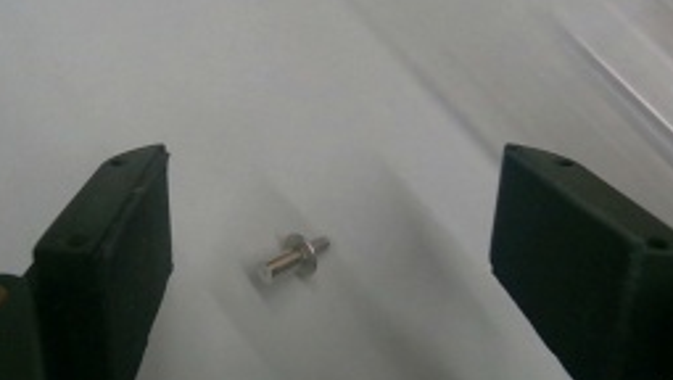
Q1. How far back from the lens is the spot at 595,72, in centimetres? Reply in plain English.
A1. From where the picture was taken, the spot at 595,72 is about 14.4 cm away.

Q2. What distance is there between the spot at 603,236 and the small silver screw at 288,257, in centimetres? Reply in plain English.
A2. A straight line from the spot at 603,236 to the small silver screw at 288,257 would be 5.9 cm long.

Q3. What's the depth to the small silver screw at 288,257, in centimetres? Reply in plain English.
A3. The distance between the lens and the small silver screw at 288,257 is 11.6 cm.

